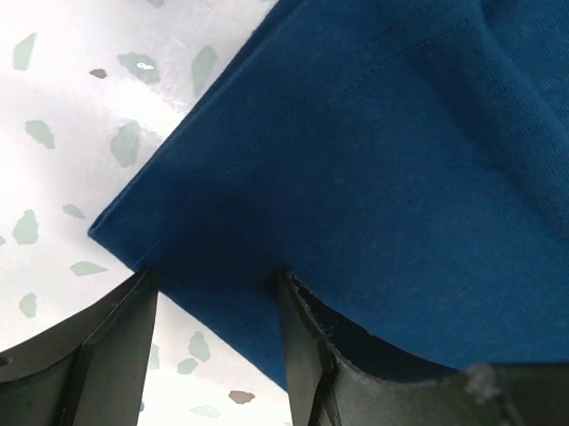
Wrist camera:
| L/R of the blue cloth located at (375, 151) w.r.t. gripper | right |
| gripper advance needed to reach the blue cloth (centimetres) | 1.8 |
